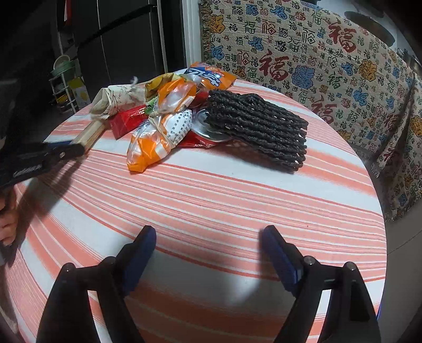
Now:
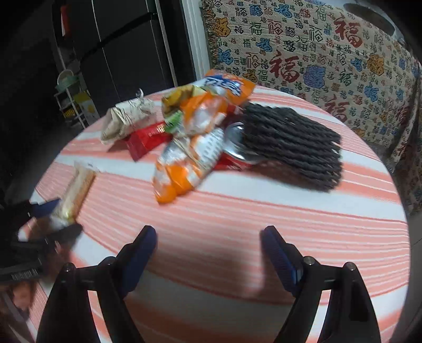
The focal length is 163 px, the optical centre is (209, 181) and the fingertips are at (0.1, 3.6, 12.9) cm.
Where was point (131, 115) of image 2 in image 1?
[119, 98]
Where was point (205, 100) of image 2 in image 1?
[178, 84]
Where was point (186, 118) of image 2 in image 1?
[159, 99]
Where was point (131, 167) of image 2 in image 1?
[112, 143]
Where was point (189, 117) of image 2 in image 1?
[162, 98]
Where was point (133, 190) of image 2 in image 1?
[111, 162]
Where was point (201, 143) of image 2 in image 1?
[170, 121]
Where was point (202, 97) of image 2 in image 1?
[175, 82]
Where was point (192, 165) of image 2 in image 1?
[160, 139]
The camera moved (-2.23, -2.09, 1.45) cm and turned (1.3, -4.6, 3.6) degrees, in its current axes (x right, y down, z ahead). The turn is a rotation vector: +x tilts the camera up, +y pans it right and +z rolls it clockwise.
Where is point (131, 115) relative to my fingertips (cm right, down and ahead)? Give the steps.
Same point in image 1: (119, 98)
Lens distortion: too large to triangulate
Depth ≈ 18.2 cm
Right of the camera ≈ -10.1 cm
Down from the camera ≈ -8.7 cm
Offset = (right, down, depth) − fingertips = (-10.1, -8.7, 18.2) − (0.1, 3.6, 12.9) = (-10.2, -12.3, 5.3) cm
Between the fingers? no
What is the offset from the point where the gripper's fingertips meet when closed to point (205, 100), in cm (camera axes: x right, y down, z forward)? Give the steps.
Same point in image 1: (178, 84)
Lens distortion: too large to triangulate
Depth ≈ 13.9 cm
Right of the camera ≈ -0.3 cm
Down from the camera ≈ -7.6 cm
Offset = (right, down, depth) − fingertips = (-0.3, -7.6, 13.9) − (0.1, 3.6, 12.9) = (-0.4, -11.2, 1.0) cm
Between the fingers? no
